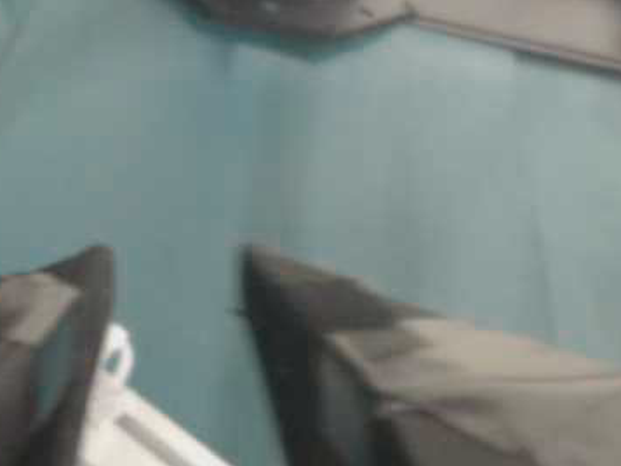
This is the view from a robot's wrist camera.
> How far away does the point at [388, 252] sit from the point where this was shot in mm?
614 millimetres
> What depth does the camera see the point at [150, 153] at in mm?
629 millimetres
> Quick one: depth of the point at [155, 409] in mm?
496 millimetres
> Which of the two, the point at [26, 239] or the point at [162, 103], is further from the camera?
The point at [162, 103]
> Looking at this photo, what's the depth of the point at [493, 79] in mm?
778 millimetres
